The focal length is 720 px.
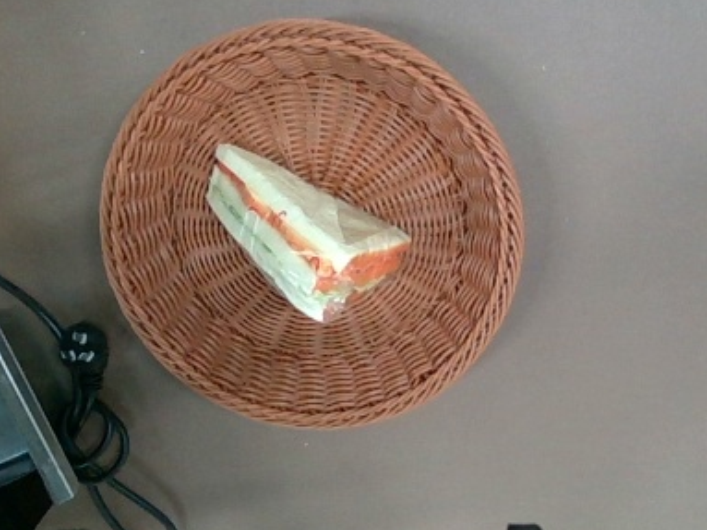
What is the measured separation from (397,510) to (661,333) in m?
0.270

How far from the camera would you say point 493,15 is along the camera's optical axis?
496 mm

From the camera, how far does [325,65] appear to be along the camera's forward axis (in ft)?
1.614

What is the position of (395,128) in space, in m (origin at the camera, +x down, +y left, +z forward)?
(-0.098, -0.031, 0.513)

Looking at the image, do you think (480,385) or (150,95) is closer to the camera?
(150,95)

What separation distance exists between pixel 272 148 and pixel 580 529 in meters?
0.420

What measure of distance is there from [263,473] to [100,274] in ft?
0.704

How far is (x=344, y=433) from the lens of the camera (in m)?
0.603

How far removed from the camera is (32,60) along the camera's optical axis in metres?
0.528

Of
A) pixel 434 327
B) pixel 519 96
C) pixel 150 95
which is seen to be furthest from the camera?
pixel 434 327

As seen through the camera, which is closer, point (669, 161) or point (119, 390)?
point (669, 161)

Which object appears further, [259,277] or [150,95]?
[259,277]

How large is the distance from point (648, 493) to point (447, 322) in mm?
251

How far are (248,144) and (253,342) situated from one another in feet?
0.503

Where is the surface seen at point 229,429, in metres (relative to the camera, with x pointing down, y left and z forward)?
(0.138, 0.103, 0.608)

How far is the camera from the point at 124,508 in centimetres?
63.7

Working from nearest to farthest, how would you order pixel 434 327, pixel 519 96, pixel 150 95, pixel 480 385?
1. pixel 150 95
2. pixel 519 96
3. pixel 434 327
4. pixel 480 385

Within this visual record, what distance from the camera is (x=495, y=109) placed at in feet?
1.692

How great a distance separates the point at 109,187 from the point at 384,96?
0.658ft

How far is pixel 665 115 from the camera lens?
50.8 cm

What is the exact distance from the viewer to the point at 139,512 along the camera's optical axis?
2.091ft

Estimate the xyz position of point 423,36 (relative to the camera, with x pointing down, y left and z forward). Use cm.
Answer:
(-16.2, -5.0, 50.3)

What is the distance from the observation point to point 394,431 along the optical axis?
60.0 cm
